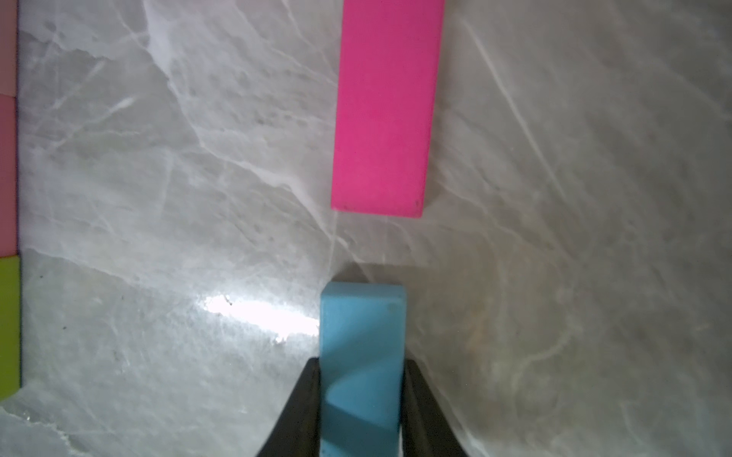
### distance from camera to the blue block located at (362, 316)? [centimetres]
about 8.5 cm

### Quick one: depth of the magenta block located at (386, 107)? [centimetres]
about 7.4 cm

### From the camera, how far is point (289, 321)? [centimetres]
about 10.2 cm

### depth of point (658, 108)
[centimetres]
about 8.1 cm

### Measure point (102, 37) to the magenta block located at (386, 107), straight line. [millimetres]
about 111 mm

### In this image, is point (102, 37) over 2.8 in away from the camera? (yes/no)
yes

